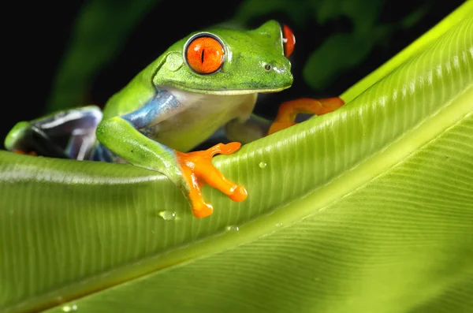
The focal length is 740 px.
| d(the point at (421,224), the frog at (184,109)) | 1.7 in |
| d(the point at (445,260), the point at (107,181)) | 1.6 in |
| the frog at (184,109) distance from viewpoint | 4.5 in |
| the point at (287,115) z distance from camera | 4.1 in |
| the point at (421,224) camera depth | 3.3 in |
